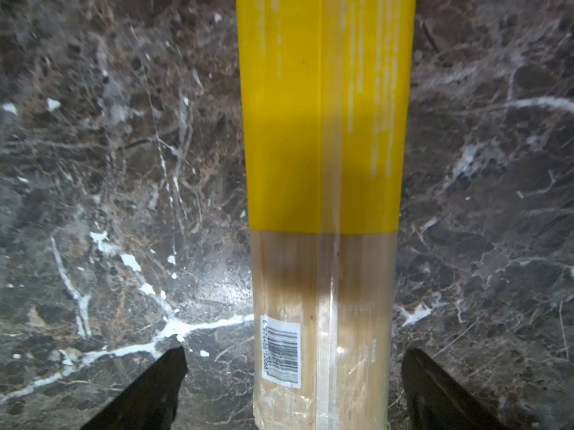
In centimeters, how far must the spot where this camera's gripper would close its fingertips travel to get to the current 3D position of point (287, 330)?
4.0

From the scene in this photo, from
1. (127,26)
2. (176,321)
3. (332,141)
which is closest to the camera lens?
(332,141)

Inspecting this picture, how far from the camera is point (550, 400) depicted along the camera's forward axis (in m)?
0.153

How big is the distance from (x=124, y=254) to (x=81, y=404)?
123 millimetres

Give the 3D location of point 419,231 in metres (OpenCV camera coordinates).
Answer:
(0.081, 0.010, 0.144)

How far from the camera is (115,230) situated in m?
0.159

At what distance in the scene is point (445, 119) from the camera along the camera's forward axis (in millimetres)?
134

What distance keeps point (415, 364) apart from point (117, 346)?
19.3cm

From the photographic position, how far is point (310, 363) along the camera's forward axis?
133mm

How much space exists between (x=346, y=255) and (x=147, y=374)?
0.297 ft

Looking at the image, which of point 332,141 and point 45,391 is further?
point 45,391

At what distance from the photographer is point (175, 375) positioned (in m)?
0.086

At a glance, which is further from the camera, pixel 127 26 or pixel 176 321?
pixel 176 321

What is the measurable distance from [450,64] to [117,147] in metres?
0.196

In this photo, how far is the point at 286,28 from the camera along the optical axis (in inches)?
4.39

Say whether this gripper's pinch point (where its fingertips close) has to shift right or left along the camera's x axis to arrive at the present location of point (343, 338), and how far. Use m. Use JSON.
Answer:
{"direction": "right", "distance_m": 0.028}

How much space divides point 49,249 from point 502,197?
288mm

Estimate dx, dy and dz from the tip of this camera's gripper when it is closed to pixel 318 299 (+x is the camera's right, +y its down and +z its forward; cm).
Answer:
(1.4, -1.1, 3.3)

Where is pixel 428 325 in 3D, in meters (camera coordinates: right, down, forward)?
(0.092, 0.067, 0.153)

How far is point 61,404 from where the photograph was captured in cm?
18.5

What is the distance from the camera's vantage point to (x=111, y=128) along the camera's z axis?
0.149 m

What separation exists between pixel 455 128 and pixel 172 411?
0.595ft

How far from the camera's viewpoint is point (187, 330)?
16.6cm

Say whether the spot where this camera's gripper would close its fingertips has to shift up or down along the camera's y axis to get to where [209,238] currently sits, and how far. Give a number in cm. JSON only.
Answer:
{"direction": "up", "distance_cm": 3.8}

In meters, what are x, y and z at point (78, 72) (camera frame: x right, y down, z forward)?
(-0.122, -0.078, 0.146)

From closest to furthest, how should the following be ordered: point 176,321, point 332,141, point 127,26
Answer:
point 332,141
point 127,26
point 176,321

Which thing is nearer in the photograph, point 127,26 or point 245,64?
point 245,64
